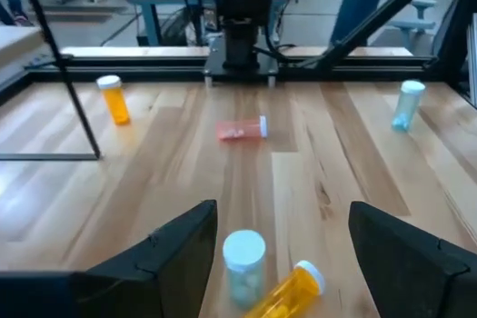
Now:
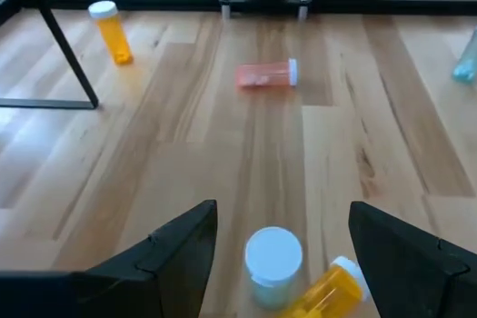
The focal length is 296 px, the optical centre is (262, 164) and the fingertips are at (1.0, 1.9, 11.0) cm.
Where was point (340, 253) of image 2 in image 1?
[302, 258]
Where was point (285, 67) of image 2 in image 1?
[257, 123]
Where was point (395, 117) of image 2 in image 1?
[347, 159]
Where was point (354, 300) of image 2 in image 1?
[312, 294]
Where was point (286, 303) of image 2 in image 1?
[258, 299]
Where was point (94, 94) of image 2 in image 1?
[97, 148]
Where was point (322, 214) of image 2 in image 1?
[289, 233]
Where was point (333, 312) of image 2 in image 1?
[295, 305]
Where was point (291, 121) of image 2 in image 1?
[262, 164]
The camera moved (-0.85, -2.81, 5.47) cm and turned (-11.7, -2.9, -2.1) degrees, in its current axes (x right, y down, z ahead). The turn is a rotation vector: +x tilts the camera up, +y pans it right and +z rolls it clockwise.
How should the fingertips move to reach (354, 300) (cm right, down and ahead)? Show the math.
Same point in image 1: (312, 294)
Lens distortion: small
Corrected for the turn = (312, 294) rotated by (11.7, 2.9, 2.1) degrees = (320, 230)
Parallax in y = 230 − 300 = -70 px
Pixels from centre = 230 − 164 = 66 px
Depth = (focal length × move down − pixels from centre × move ahead) ÷ parallax = (296 × (-2.81) − 66 × 5.47) ÷ (-70) = (-831.76 − 361.02) ÷ (-70) = -1192.78 ÷ (-70) = 17.0 cm
Right of the camera = (x − centre x) × depth ÷ focal length = (354 − 262) × 17.0 ÷ 296 = 5.3 cm
Down from the camera = (y − centre y) × depth ÷ focal length = (300 − 164) × 17.0 ÷ 296 = 7.8 cm
From the fingertips = (right, down, depth) − fingertips = (5.3, 7.8, 17.0) − (1.0, 1.9, 11.0) = (4.3, 5.9, 6.0) cm
If I closed now, would that point be between the fingertips? no
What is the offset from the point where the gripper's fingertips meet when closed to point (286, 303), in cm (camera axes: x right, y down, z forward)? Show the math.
Same point in image 1: (258, 299)
Lens distortion: small
Corrected for the turn = (258, 299) rotated by (11.7, 2.9, 2.1) degrees = (269, 231)
Parallax in y = 231 − 303 = -72 px
Pixels from centre = 231 − 164 = 67 px
Depth = (focal length × move down − pixels from centre × move ahead) ÷ parallax = (296 × (-2.81) − 67 × 5.47) ÷ (-72) = (-831.76 − 366.49) ÷ (-72) = -1198.25 ÷ (-72) = 16.6 cm
Right of the camera = (x − centre x) × depth ÷ focal length = (286 − 262) × 16.6 ÷ 296 = 1.3 cm
Down from the camera = (y − centre y) × depth ÷ focal length = (303 − 164) × 16.6 ÷ 296 = 7.8 cm
From the fingertips = (right, down, depth) − fingertips = (1.3, 7.8, 16.6) − (1.0, 1.9, 11.0) = (0.3, 5.9, 5.6) cm
If I closed now, would that point be between the fingertips? no
